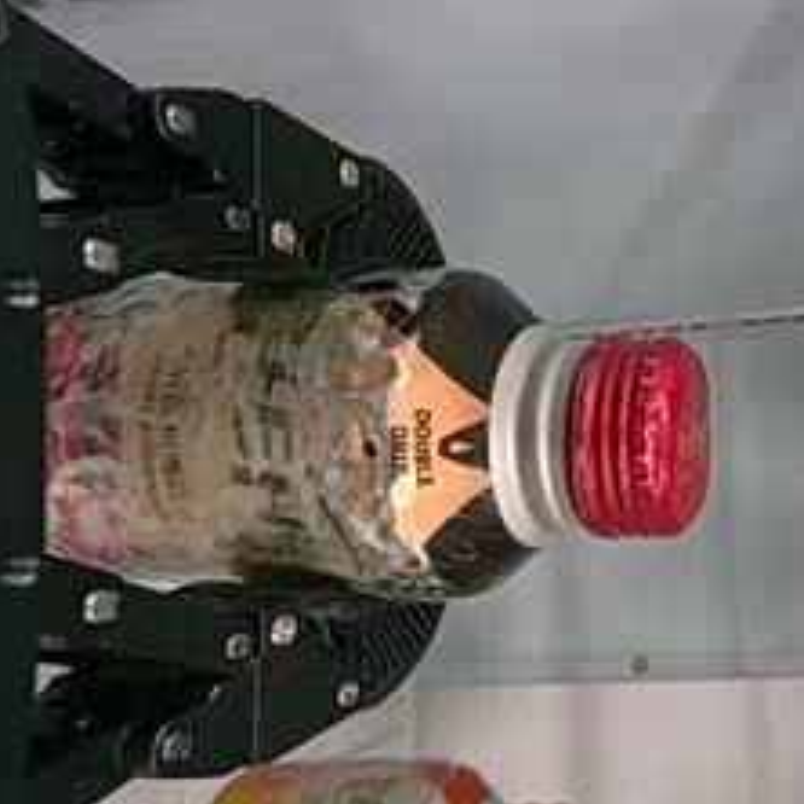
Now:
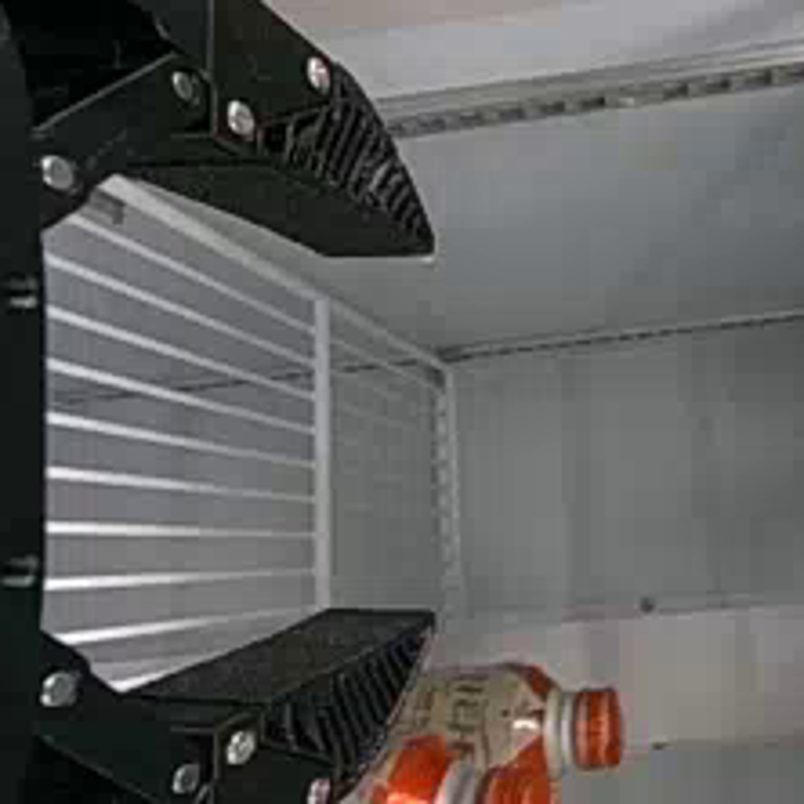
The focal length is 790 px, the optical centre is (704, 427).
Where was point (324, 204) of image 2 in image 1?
moved
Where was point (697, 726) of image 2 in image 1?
out of view
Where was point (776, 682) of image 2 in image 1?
[797, 776]
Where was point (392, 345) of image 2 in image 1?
hidden
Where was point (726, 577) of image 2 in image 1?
[740, 637]
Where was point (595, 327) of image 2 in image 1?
[588, 320]
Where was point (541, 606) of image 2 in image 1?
[513, 660]
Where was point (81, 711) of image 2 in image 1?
on the gripper
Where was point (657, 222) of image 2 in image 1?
[648, 170]
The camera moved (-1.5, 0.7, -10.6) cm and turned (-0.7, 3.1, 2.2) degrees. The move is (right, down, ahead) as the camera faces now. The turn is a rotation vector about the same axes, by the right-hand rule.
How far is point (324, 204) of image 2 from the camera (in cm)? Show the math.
In image 1: it moved, so can't triangulate
Depth ≈ 14.2 cm
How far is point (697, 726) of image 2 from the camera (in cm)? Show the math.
In image 1: out of view, so can't triangulate
Depth ≈ 51.4 cm
